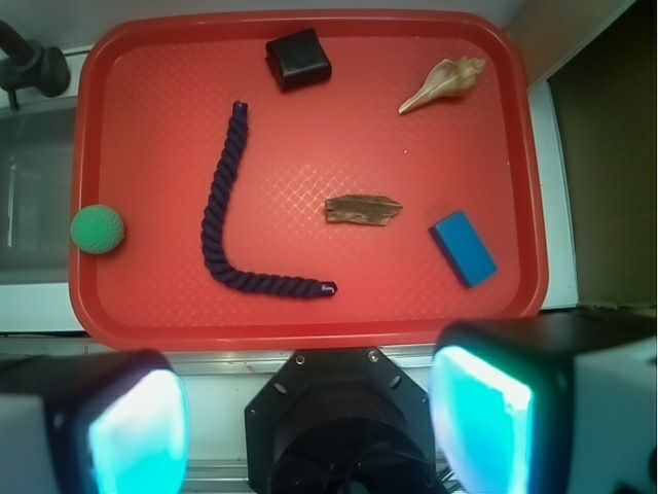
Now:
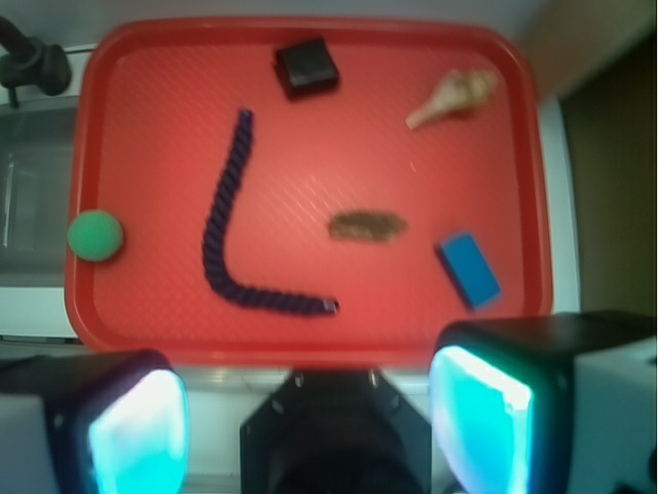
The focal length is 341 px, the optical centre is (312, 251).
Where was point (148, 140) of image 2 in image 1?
[146, 135]
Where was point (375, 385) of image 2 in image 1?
[375, 362]
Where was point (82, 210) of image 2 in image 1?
[84, 205]
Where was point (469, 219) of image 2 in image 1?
[462, 201]
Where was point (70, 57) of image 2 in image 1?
[68, 59]
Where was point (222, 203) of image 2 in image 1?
[220, 193]
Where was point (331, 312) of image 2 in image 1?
[330, 294]
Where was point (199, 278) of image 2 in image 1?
[200, 267]
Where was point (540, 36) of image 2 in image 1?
[525, 19]
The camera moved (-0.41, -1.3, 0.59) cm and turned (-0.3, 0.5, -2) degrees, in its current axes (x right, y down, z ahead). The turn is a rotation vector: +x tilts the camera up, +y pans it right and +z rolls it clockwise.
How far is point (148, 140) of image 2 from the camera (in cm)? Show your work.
In image 1: (146, 135)
Lens distortion: small
With the camera's turn undone = (146, 135) rotated by (0.3, -0.5, 2) degrees = (146, 127)
Shift in y = 127 - 140 = -13 px
Pixels from centre = 127 - 251 = -124 px
Depth = (focal length * move down - pixels from centre * move ahead) / shift = (341 * (-1.3) - (-124) * 0.59) / (-13) = (-443.3 - (-73.16)) / (-13) = -370.14 / (-13) = 28.5 cm
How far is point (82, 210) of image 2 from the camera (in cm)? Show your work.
In image 1: (84, 205)
Lens distortion: too large to triangulate
Estimated depth ~ 26.3 cm
